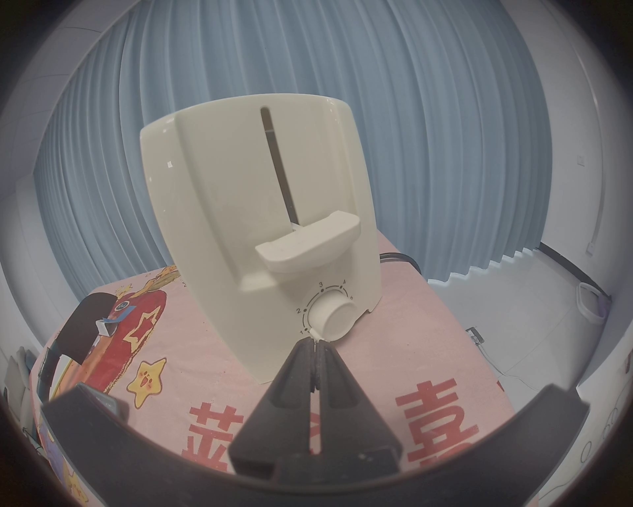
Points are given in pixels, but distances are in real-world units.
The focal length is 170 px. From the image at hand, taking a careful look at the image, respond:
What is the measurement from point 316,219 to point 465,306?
131.7 centimetres

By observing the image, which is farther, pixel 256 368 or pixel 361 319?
pixel 361 319

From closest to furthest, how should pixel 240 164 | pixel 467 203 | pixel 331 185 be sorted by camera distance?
pixel 240 164 < pixel 331 185 < pixel 467 203

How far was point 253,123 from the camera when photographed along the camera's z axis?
0.061 m

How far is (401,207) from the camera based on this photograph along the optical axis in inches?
32.91

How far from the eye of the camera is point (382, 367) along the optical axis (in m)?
0.099

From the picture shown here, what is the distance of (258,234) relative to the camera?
7.4 cm

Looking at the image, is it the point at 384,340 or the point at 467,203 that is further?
the point at 467,203

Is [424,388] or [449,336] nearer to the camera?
[424,388]

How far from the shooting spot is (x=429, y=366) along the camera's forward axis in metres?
0.088

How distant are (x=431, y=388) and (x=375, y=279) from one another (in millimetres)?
87

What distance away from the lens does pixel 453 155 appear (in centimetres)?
66.9

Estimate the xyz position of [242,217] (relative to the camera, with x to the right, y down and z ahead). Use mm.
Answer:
(-31, -15, 68)

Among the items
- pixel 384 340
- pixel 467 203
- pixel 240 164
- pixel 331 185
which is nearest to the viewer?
pixel 240 164

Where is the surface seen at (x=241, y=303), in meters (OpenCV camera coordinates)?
(-0.035, 0.023, 0.075)

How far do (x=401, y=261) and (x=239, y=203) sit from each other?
19.4cm

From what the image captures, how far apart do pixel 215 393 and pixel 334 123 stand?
200mm

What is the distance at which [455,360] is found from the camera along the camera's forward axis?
0.274ft

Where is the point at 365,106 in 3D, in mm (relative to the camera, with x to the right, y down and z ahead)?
(216, -650, 598)

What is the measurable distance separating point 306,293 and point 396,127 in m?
0.900

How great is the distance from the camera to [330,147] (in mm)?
84

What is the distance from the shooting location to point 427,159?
0.706 meters

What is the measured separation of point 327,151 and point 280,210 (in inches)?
1.65
